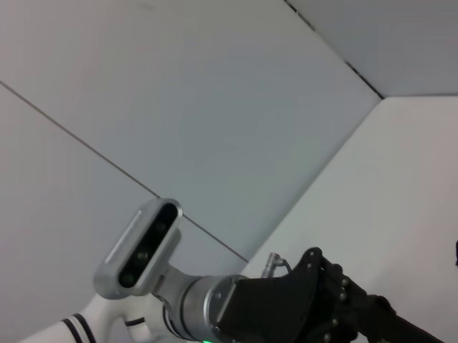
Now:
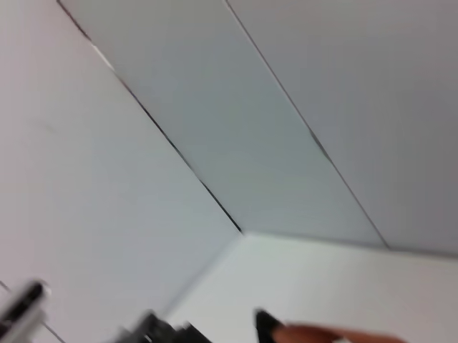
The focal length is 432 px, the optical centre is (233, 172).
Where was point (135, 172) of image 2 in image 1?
[241, 38]
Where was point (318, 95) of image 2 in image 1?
out of view
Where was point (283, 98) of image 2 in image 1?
out of view
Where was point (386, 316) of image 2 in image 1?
out of view
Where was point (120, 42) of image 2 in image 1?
out of view
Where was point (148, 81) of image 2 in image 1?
out of view
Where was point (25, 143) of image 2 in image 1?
[117, 24]
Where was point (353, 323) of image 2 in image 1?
out of view
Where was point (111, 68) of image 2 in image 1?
out of view
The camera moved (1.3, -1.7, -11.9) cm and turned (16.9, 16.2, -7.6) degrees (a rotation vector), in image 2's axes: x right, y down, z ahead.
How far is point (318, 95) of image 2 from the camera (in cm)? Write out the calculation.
Same point in image 1: out of view, so can't triangulate
Depth by eye ≈ 51.7 cm
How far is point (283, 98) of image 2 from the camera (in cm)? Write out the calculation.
Same point in image 1: out of view, so can't triangulate
Depth by eye ≈ 56.5 cm
